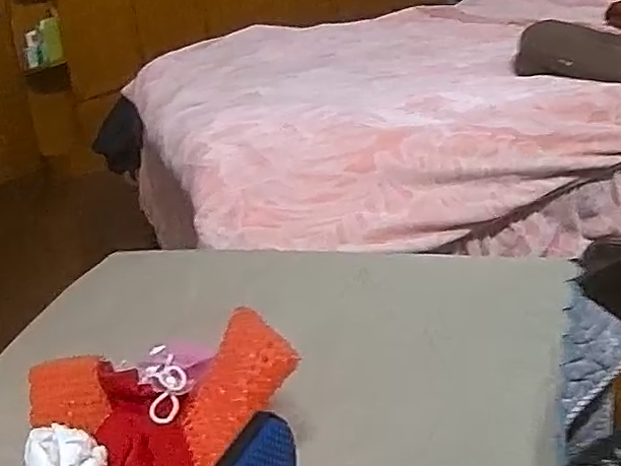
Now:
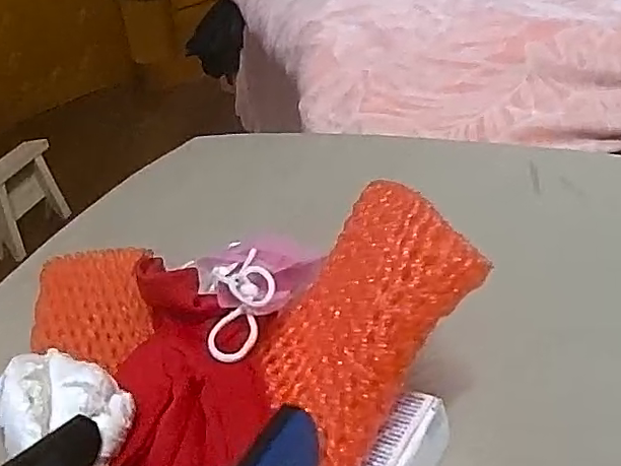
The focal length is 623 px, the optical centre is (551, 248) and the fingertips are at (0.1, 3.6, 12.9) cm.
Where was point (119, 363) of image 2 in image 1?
[96, 429]
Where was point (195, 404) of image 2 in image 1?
[145, 451]
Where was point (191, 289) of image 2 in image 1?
[134, 382]
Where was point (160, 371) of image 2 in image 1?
[122, 432]
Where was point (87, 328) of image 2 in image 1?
[67, 410]
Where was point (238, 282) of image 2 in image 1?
[163, 376]
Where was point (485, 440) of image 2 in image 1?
out of view
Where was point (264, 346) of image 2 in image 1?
[183, 413]
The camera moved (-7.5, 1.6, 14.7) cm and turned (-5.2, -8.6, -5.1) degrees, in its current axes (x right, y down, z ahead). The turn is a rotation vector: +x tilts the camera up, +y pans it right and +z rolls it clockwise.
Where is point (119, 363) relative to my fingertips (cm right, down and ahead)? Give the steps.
In image 1: (96, 429)
Lens distortion: too large to triangulate
Depth ≈ 22.6 cm
Right of the camera ≈ -19.4 cm
Down from the camera ≈ 5.2 cm
Offset = (right, down, depth) − fingertips = (-19.4, 5.2, 22.6) − (0.1, 3.6, 12.9) = (-19.5, 1.6, 9.7) cm
Between the fingers? no
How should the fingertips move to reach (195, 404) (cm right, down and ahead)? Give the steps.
In image 1: (145, 451)
Lens distortion: too large to triangulate
Depth ≈ 18.3 cm
Right of the camera ≈ -12.2 cm
Down from the camera ≈ 5.3 cm
Offset = (right, down, depth) − fingertips = (-12.2, 5.3, 18.3) − (0.1, 3.6, 12.9) = (-12.3, 1.7, 5.4) cm
Between the fingers? no
